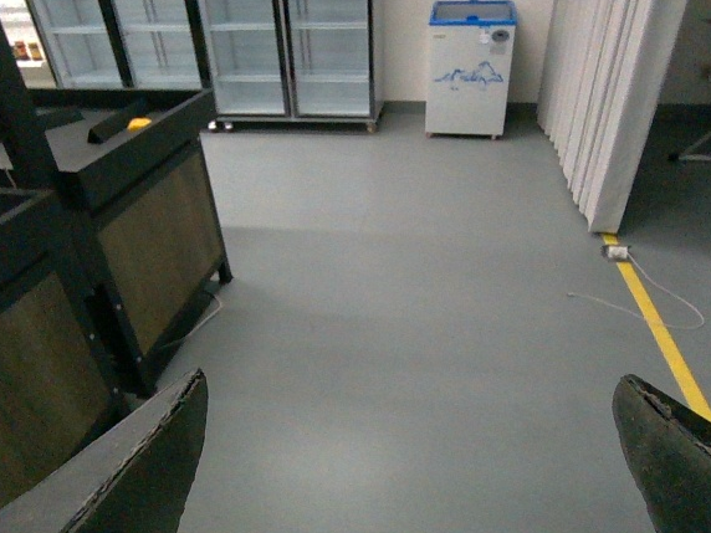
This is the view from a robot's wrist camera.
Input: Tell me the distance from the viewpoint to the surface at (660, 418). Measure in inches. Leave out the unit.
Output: 3.3
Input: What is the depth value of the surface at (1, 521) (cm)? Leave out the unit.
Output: 6.2
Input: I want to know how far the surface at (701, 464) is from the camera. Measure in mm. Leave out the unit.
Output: 74
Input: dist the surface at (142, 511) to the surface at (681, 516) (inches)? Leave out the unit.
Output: 3.4
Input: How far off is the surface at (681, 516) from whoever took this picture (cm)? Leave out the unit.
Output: 7.8
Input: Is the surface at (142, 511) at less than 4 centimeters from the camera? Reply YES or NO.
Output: NO
